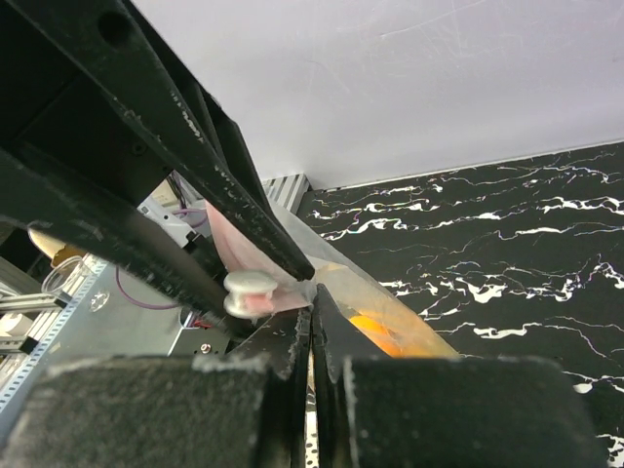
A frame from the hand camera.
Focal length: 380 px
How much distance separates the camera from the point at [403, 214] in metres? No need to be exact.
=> 0.59
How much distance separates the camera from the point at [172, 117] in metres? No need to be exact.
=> 0.10
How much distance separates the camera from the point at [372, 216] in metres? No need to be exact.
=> 0.62
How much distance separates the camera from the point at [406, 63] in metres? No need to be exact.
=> 0.57
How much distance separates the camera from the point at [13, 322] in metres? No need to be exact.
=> 0.81
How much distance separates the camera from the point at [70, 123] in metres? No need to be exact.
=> 0.11
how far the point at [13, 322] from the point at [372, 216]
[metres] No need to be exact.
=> 0.80
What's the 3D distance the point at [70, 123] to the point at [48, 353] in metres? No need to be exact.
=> 0.79
